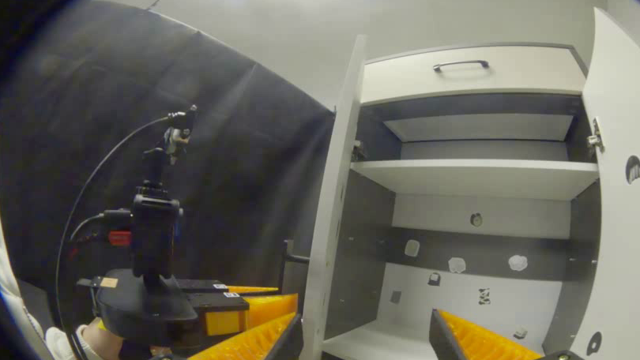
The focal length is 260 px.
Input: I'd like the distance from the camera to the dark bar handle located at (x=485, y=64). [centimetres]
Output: Estimated at 36.8 centimetres.
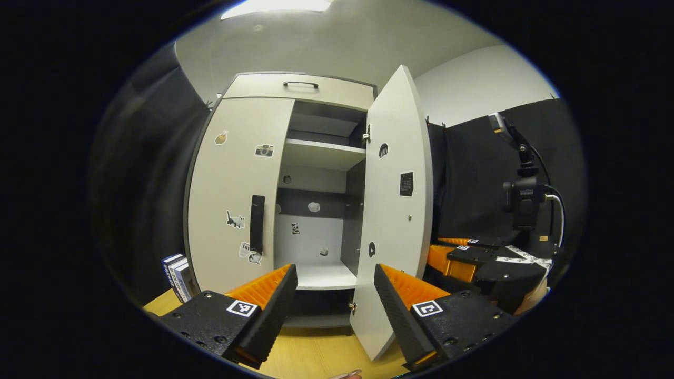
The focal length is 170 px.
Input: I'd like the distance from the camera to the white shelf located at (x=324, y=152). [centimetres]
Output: Estimated at 52.1 centimetres.
